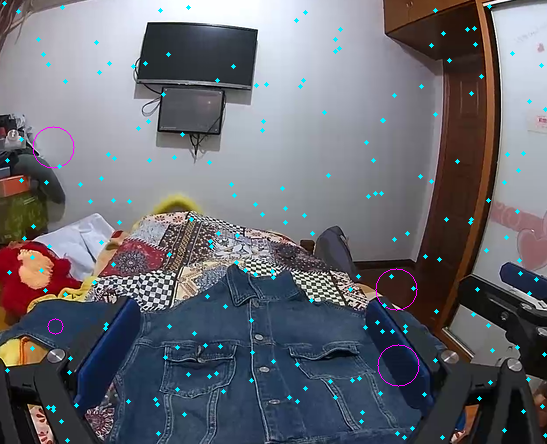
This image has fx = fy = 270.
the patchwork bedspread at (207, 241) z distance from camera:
940 millimeters
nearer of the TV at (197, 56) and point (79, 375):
Point (79, 375)
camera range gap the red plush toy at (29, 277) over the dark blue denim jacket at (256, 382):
154 millimeters
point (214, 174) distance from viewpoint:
1783 millimeters
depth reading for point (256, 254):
951 millimeters
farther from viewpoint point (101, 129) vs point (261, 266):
Point (101, 129)
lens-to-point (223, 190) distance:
1831 millimeters
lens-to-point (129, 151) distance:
1579 millimeters
